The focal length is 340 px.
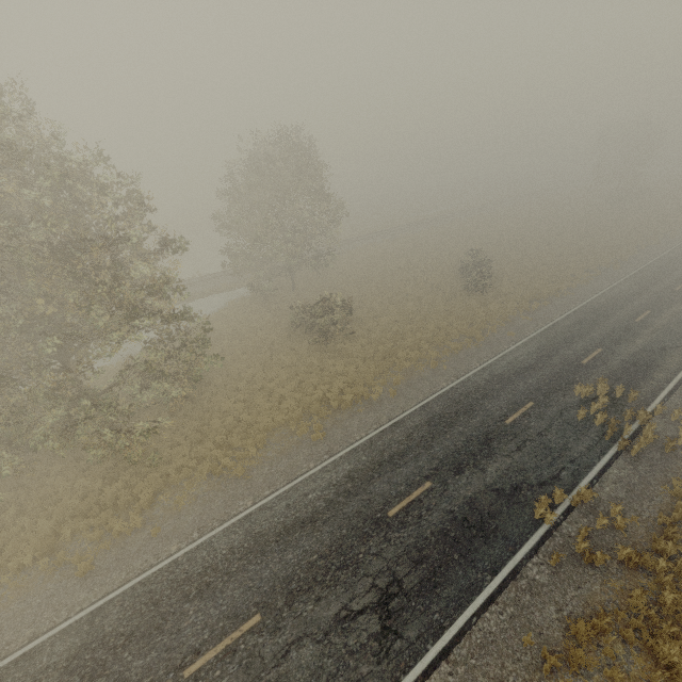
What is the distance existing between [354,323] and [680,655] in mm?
21600

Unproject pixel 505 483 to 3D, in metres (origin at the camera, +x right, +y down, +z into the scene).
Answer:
(6.47, 5.59, 13.40)

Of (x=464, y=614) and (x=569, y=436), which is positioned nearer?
(x=464, y=614)

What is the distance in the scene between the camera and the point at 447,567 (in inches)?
434

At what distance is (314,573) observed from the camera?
1115 centimetres

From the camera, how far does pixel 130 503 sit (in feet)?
47.8

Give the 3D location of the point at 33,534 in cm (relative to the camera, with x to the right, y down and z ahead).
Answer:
(-1214, 764, 1347)

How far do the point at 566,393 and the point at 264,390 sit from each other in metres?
16.2

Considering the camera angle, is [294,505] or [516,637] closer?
[516,637]

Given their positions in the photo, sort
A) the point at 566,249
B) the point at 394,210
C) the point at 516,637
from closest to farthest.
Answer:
the point at 516,637
the point at 566,249
the point at 394,210

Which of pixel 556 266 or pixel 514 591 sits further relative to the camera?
pixel 556 266

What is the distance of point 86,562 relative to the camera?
1218 centimetres

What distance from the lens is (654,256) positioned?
110ft

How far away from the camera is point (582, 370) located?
746 inches

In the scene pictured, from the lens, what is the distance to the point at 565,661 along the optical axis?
9016 millimetres

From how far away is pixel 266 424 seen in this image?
58.0 feet

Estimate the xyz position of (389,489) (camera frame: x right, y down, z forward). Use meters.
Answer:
(1.93, 5.93, 13.60)

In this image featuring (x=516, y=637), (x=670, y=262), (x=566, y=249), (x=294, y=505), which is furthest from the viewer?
(x=566, y=249)

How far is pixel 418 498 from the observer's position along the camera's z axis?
13.1 meters

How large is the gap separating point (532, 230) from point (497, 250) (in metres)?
9.87

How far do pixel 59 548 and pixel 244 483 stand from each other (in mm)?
7075
